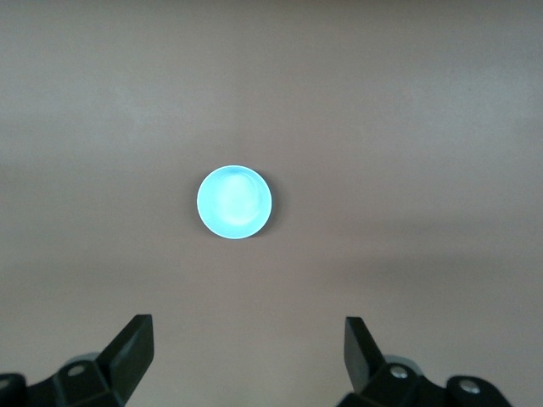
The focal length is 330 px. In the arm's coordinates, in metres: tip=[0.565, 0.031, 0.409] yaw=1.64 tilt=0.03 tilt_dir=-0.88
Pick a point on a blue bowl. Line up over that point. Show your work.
Blue bowl: pixel (235, 203)
Where the gripper would land: (270, 210)
Gap right in the picture ≈ -0.061 m
Gap up in the picture ≈ 0.009 m
Picture right, in the arm's axes = (cos(yaw), sin(yaw)) = (cos(1.64), sin(1.64)) = (-0.069, 0.998)
Picture up, in the arm's axes = (-sin(yaw), cos(yaw)) = (-0.998, -0.069)
Move = gap right × picture right + gap up × picture up = -0.061 × (-0.069, 0.998) + 0.009 × (-0.998, -0.069) = (-0.005, -0.061) m
Target = tip + move = (0.565, 0.031) + (-0.005, -0.061) = (0.560, -0.030) m
Distance to move = √((-0.005)² + (-0.061)²) = 0.061 m
Already lined up (within 0.02 m)? 0.061 ≥ 0.02, so no
